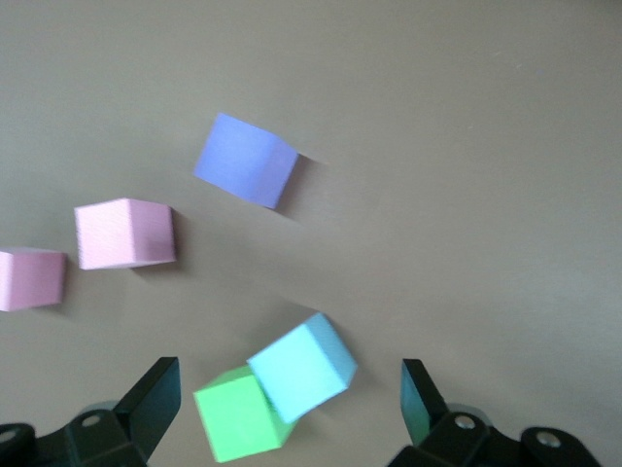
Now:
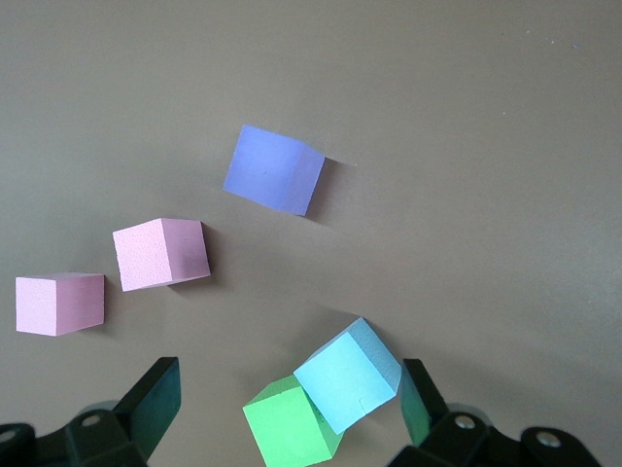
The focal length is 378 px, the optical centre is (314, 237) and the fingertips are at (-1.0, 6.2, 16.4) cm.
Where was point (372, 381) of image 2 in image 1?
[325, 374]
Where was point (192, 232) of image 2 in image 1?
[159, 215]
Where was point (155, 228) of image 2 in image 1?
[121, 208]
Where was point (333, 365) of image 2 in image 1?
[289, 356]
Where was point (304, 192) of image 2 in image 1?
[274, 185]
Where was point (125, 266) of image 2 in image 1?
[87, 244]
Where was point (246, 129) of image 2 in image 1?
[222, 118]
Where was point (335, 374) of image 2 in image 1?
[290, 365]
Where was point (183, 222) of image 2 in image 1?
[150, 204]
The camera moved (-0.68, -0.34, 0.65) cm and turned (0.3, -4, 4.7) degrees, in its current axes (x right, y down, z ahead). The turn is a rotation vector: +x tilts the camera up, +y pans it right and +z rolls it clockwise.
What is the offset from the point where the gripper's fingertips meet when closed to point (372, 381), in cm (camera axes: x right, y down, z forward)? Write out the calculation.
Same point in image 1: (325, 374)
Lens distortion: small
With the camera's turn undone = (325, 374) rotated by (-0.3, 4, -4.7) degrees = (363, 375)
Parallax in x = 363 - 372 = -9 px, too small to triangulate
Depth ≈ 28.9 cm
Right of the camera = (x - centre x) × depth / focal length = (372 - 314) × 28.9 / 378 = 4.4 cm
Down from the camera = (y - centre y) × depth / focal length = (381 - 237) × 28.9 / 378 = 11.0 cm
Offset = (right, down, depth) - fingertips = (4.4, 11.0, 28.9) - (-1.0, 6.2, 16.4) = (5.4, 4.8, 12.5) cm
Between the fingers? no
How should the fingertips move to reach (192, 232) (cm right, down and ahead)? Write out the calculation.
Same point in image 1: (159, 215)
Lens distortion: small
With the camera's turn undone = (159, 215) rotated by (-0.3, 4, -4.7) degrees = (188, 229)
Parallax in x = 188 - 192 = -4 px, too small to triangulate
Depth ≈ 39.0 cm
Right of the camera = (x - centre x) × depth / focal length = (192 - 314) × 39.0 / 378 = -12.6 cm
Down from the camera = (y - centre y) × depth / focal length = (232 - 237) × 39.0 / 378 = -0.5 cm
Offset = (right, down, depth) - fingertips = (-12.6, -0.5, 39.0) - (-1.0, 6.2, 16.4) = (-11.6, -6.7, 22.6) cm
Between the fingers? no
